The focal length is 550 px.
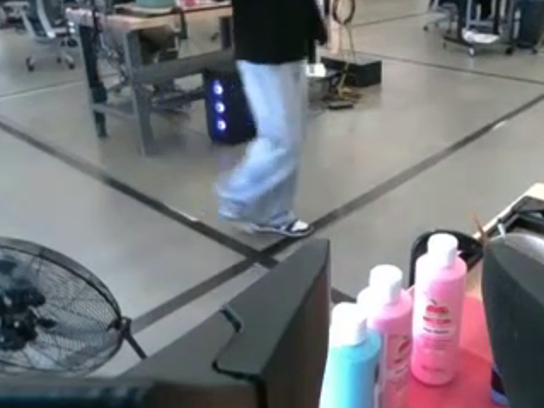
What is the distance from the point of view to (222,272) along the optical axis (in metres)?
2.399

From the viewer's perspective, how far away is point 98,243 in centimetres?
272.0

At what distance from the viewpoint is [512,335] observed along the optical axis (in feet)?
0.278

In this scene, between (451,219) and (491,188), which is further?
(491,188)

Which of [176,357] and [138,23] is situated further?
[138,23]

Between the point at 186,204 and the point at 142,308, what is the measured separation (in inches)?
35.75

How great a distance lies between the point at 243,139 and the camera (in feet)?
12.712

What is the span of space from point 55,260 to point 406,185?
203.2 centimetres

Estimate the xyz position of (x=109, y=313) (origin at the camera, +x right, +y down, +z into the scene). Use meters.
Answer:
(-0.425, 0.291, 1.578)

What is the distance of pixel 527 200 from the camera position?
882 millimetres

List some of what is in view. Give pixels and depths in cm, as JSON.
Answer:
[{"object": "walking person", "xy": [261, 23], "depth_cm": 195.7}]

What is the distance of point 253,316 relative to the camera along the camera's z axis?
0.076 metres

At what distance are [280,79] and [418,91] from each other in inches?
115.52

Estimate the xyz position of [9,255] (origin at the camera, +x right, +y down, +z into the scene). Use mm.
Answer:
(-645, 125, 1497)

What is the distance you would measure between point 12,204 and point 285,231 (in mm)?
1505

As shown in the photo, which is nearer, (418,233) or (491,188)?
(418,233)

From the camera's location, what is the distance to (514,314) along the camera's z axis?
84mm

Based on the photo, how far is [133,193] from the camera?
3.193 meters
